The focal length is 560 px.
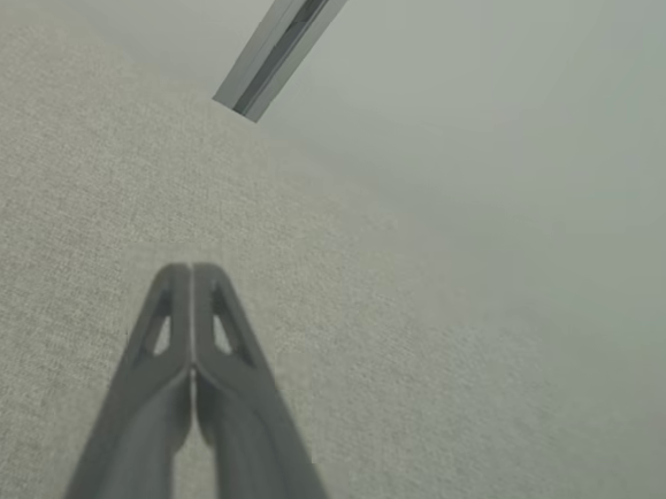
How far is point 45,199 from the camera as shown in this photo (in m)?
0.212

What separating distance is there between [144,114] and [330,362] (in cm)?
18.4

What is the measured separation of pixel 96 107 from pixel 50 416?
0.628 ft

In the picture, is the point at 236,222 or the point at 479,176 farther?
the point at 479,176

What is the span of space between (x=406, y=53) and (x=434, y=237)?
34.0 centimetres

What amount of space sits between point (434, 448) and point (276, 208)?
151mm

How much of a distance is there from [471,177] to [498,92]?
12.3 centimetres

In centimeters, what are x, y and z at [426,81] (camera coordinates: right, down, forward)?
(11.4, -21.3, 75.4)

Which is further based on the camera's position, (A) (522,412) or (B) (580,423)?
(B) (580,423)

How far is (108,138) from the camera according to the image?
0.275 meters

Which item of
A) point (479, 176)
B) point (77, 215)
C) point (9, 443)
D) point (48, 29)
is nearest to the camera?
point (9, 443)

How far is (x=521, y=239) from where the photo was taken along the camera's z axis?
920mm

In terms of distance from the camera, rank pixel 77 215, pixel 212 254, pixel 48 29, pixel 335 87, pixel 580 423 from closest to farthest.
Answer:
pixel 77 215
pixel 212 254
pixel 48 29
pixel 580 423
pixel 335 87

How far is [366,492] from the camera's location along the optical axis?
223 millimetres

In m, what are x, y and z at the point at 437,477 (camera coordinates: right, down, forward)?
(0.043, 0.097, 0.256)

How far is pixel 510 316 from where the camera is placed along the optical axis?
452 mm

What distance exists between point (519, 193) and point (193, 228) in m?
0.689

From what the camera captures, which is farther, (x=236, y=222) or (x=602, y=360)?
(x=602, y=360)

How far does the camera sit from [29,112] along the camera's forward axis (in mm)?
247

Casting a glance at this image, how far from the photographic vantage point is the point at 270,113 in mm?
746

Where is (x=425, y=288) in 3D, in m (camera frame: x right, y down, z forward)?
(0.057, 0.025, 0.386)

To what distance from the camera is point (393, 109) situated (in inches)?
30.30

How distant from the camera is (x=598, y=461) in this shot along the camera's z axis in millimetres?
373
